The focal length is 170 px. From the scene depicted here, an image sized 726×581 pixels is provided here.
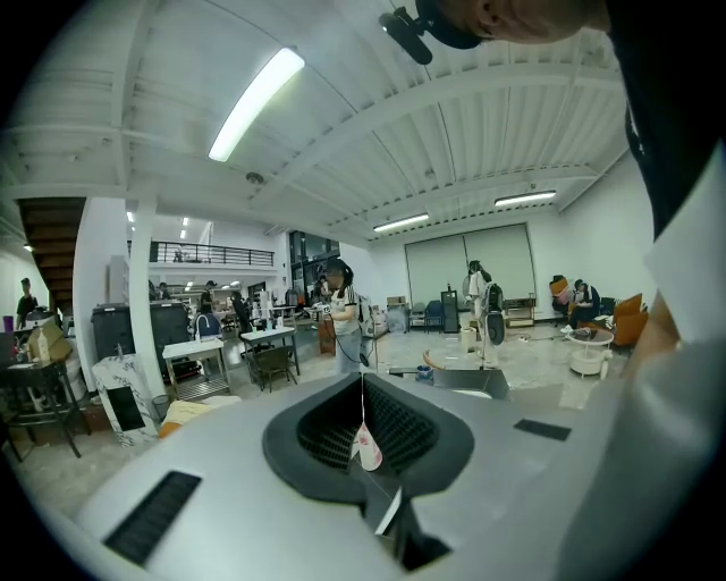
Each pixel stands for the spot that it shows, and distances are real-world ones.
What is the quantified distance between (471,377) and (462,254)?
4351 millimetres

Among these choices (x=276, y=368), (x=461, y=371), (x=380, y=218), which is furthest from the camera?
(x=380, y=218)

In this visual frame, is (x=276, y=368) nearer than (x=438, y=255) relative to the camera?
Yes

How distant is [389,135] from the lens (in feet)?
4.958

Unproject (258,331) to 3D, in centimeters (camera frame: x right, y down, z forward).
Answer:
(-159.0, 64.0, 235.7)

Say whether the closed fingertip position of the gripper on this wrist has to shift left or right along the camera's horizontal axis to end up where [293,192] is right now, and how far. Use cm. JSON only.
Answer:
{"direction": "left", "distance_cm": 110.2}

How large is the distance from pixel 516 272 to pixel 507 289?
1.689 feet

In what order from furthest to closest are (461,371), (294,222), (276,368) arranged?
1. (294,222)
2. (276,368)
3. (461,371)

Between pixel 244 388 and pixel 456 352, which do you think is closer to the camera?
pixel 244 388

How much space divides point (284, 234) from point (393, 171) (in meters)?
4.123

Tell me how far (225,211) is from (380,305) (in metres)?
4.377

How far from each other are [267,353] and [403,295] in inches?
150.79

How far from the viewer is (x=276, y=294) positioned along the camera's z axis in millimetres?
5179

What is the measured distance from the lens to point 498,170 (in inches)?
77.61

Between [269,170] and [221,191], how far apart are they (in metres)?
0.880

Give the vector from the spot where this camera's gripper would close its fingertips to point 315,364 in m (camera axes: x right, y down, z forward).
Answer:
(-0.849, 1.314, 2.825)

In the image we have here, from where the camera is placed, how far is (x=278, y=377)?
238.3 centimetres

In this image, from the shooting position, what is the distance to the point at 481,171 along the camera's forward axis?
6.782ft

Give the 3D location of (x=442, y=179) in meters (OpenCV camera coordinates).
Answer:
(1.320, -1.803, 2.363)

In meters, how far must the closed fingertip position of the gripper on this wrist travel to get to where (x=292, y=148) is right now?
2.330

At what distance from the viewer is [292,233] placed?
5.171m

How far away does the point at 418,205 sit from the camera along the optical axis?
2.945 metres

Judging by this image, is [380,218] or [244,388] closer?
[244,388]

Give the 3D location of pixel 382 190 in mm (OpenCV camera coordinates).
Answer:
(357, -1718, 2683)

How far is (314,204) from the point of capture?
9.573ft

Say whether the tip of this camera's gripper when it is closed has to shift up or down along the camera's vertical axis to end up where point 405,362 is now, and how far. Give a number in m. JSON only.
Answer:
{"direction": "down", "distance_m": 1.200}

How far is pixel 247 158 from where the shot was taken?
4.918 feet
